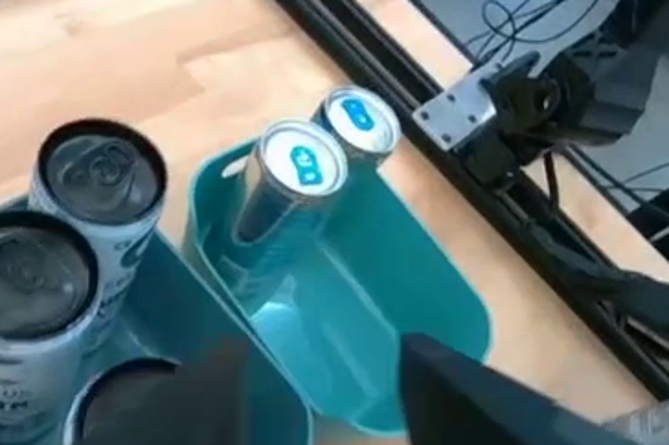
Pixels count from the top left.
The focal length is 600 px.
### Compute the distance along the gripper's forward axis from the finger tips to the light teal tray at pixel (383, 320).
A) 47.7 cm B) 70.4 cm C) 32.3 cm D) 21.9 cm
C) 32.3 cm

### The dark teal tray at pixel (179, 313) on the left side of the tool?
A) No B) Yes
B) Yes

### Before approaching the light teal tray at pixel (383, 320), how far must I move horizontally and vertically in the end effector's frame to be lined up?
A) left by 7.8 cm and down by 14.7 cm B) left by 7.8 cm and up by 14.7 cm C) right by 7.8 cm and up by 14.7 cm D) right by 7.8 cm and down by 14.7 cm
D) right by 7.8 cm and down by 14.7 cm

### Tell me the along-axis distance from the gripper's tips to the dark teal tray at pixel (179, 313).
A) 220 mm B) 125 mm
A) 220 mm

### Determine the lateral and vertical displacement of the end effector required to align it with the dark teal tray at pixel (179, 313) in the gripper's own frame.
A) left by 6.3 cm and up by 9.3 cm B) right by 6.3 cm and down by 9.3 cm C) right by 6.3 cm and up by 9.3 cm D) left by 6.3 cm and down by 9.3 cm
D) left by 6.3 cm and down by 9.3 cm

